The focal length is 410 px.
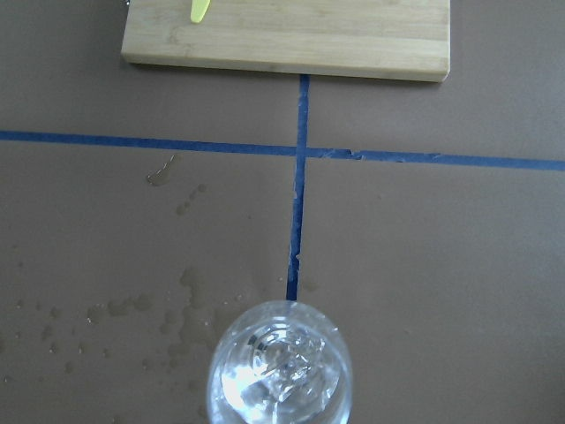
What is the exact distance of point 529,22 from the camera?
428 millimetres

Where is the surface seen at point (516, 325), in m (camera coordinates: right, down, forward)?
(0.210, 0.104, 0.369)

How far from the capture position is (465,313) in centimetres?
37.2

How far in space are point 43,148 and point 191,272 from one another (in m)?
0.198

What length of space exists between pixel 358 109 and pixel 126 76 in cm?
24.3

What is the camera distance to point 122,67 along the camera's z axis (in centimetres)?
42.8

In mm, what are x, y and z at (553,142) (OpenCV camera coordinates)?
(266, -67, 402)

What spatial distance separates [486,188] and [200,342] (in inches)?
12.08

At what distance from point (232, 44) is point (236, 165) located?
4.83 inches

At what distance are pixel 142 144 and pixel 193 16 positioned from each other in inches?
5.53

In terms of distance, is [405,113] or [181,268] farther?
[405,113]

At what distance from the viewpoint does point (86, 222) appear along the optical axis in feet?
1.297

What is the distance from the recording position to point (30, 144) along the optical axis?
0.413m

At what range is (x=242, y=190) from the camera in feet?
1.308

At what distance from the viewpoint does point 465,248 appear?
0.383 m

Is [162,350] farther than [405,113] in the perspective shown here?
No

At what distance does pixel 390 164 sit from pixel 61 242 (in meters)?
0.328

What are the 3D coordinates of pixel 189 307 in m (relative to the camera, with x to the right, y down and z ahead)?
(-0.087, 0.090, 0.377)

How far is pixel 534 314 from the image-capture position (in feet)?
1.214

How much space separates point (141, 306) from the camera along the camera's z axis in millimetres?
378

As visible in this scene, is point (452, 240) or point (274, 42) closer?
point (452, 240)
